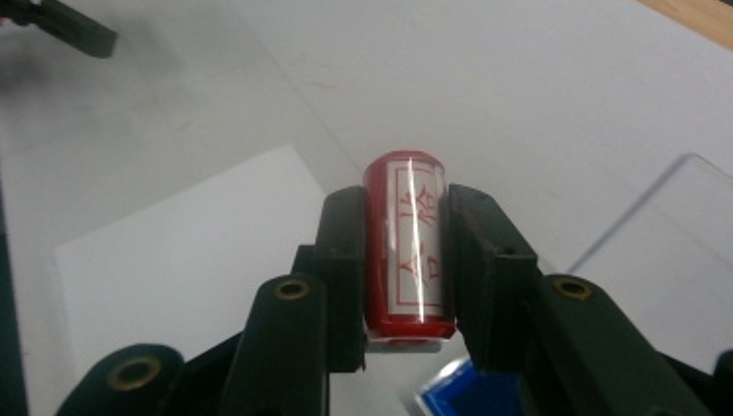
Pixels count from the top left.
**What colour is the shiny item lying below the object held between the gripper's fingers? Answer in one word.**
Blue

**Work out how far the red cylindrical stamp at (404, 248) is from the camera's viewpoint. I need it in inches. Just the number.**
3.7

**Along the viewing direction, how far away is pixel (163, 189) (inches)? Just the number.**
10.3

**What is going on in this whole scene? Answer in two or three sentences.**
Two black gripper fingers are holding a small red cylindrical object with red characters on a white label. Below it is a pale surface with a white sheet on the left, a clear flat item on the right and something shiny and blue near the bottom. A strip of wood-coloured material shows in the top right corner.

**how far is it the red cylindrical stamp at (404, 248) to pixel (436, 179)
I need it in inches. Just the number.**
0.8

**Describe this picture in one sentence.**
A black gripper holds a small red cylinder with a white label above a pale surface.

